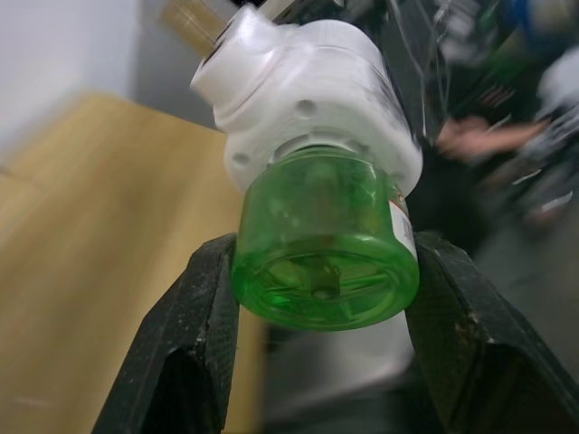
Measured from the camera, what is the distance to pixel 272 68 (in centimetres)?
9.1

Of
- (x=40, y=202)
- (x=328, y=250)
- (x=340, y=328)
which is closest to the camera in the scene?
(x=328, y=250)

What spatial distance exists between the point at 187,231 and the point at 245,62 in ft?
1.038

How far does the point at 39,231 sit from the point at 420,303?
14.35 inches

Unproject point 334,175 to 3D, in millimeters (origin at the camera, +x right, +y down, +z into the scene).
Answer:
(10, -8, 77)

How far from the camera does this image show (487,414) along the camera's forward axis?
0.062 metres

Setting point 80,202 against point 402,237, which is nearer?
point 402,237

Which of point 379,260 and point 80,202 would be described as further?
point 80,202

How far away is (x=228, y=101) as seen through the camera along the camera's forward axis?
3.87 inches

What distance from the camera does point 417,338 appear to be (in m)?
0.081

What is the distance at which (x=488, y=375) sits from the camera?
60 mm

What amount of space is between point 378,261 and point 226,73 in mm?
62

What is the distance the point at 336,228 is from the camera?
6.9 centimetres

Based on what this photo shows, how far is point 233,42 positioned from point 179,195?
350mm

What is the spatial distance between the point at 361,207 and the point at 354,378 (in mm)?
341

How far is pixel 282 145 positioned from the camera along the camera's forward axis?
0.094 meters

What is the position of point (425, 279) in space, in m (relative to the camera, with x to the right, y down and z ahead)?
(0.029, 0.014, 0.076)

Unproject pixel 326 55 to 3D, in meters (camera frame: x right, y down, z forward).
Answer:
(0.010, -0.041, 0.092)

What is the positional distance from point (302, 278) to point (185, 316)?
25 mm

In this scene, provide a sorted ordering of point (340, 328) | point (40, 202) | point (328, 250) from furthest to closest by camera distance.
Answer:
point (40, 202) → point (340, 328) → point (328, 250)

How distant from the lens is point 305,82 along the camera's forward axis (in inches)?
3.36

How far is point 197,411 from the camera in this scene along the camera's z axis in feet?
0.204

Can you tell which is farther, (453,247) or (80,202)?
(80,202)
